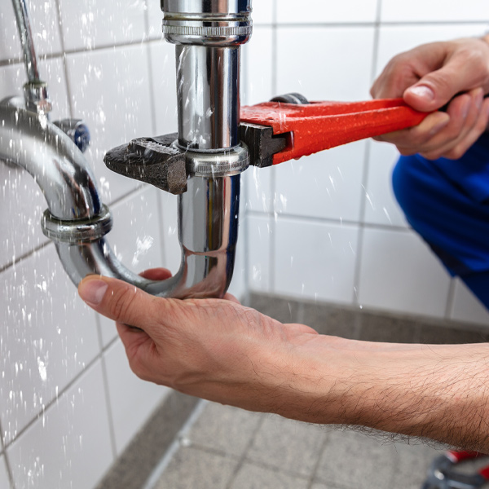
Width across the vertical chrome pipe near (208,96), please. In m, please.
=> 0.035
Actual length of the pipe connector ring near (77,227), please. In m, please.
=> 0.041
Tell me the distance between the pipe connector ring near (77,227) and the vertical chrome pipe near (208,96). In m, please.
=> 0.111
